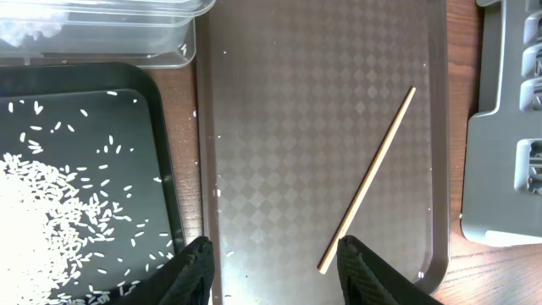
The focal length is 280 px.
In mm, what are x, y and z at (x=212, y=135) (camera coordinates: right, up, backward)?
(-54, 16, -245)

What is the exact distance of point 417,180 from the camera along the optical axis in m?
0.340

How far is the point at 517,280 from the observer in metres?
0.418

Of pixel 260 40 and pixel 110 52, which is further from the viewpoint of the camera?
pixel 260 40

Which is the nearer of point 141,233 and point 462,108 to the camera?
point 141,233

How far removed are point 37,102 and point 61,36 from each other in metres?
0.064

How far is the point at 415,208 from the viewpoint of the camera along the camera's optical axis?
0.339 m

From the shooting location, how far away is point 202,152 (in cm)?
24.2

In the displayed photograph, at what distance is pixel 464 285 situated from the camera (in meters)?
0.375

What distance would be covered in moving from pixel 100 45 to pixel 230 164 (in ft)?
0.436

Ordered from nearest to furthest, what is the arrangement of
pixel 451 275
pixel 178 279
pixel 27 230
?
pixel 178 279
pixel 27 230
pixel 451 275

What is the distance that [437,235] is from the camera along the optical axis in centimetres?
34.8

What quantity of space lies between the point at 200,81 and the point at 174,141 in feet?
0.186

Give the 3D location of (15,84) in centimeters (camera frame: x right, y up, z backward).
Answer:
(-18.1, 4.8, -19.1)

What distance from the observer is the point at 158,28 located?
0.541 ft

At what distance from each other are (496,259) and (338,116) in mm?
341

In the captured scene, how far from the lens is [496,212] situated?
1.087 feet

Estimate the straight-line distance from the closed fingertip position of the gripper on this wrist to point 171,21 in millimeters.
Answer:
137

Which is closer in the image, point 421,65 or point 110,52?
point 110,52

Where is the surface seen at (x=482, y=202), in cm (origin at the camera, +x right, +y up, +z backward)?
(26.6, -6.4, -34.6)

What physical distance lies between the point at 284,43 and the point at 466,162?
294mm

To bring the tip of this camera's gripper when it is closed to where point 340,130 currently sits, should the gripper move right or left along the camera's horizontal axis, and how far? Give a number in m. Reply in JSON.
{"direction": "right", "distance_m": 0.073}

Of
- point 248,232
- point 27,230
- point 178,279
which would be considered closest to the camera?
point 178,279

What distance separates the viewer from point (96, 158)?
0.212 meters

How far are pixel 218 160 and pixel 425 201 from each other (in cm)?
26.6

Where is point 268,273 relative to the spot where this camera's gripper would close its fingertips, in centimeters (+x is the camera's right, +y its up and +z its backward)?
(-0.3, -8.4, -17.3)

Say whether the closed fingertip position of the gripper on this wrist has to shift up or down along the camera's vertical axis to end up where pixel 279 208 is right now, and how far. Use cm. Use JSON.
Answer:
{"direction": "down", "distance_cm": 2.1}
